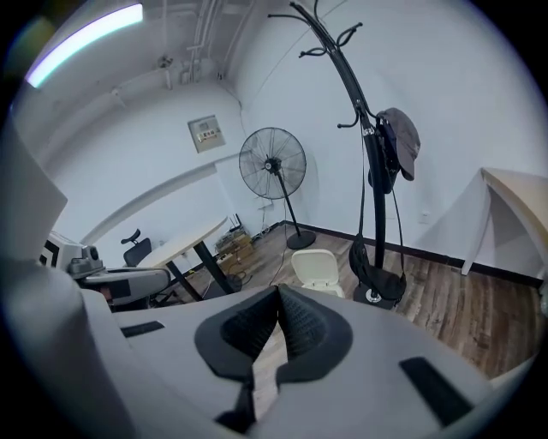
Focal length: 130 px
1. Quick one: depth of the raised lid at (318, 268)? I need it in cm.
It's 55 cm away.
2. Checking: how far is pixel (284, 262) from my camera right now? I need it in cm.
I'd estimate 153 cm.
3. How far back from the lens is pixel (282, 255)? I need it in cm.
It's roughly 168 cm from the lens.
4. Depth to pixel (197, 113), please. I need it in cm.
I'd say 158 cm.
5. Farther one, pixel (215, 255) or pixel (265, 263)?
Pixel (215, 255) is more distant.
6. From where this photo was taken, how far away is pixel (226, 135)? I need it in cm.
191 cm.
